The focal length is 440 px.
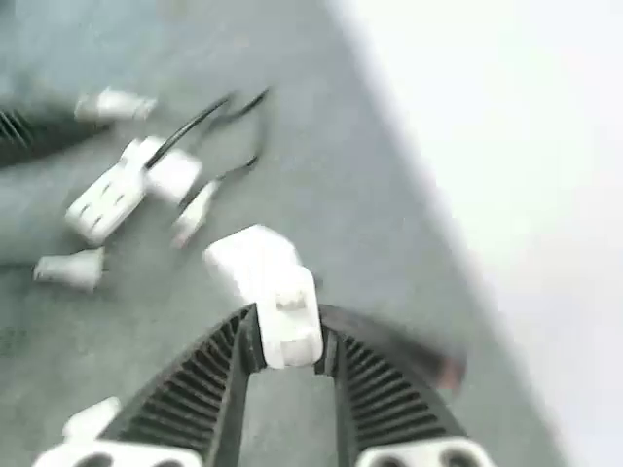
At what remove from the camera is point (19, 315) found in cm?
29.0

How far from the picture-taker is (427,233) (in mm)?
488

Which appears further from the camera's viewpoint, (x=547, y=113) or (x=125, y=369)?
(x=547, y=113)

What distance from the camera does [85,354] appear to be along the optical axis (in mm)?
302

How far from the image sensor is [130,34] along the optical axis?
1.200 feet

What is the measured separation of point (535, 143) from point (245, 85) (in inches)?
10.72

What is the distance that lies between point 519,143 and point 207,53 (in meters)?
0.300

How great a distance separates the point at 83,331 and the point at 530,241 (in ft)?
1.319

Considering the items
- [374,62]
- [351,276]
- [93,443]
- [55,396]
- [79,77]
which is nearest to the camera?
[93,443]

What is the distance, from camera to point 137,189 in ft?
1.122

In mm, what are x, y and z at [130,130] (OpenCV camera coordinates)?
(-151, -82, 351)

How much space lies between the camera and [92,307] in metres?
0.311

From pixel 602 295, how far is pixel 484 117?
19.7 centimetres

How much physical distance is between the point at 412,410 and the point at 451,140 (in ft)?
1.398

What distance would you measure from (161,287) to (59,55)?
19.3cm

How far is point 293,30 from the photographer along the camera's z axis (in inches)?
18.02

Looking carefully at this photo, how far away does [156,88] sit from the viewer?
36.8cm

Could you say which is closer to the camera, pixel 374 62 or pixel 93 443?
pixel 93 443

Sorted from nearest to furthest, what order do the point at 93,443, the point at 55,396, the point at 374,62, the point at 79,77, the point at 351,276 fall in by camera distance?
the point at 93,443 → the point at 55,396 → the point at 79,77 → the point at 351,276 → the point at 374,62

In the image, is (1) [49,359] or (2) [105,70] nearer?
(1) [49,359]

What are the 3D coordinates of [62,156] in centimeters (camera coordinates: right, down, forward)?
(-18.8, -5.7, 32.2)

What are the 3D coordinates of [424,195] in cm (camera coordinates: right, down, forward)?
(11.9, -4.5, 50.3)

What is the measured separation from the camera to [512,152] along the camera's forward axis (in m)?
0.423
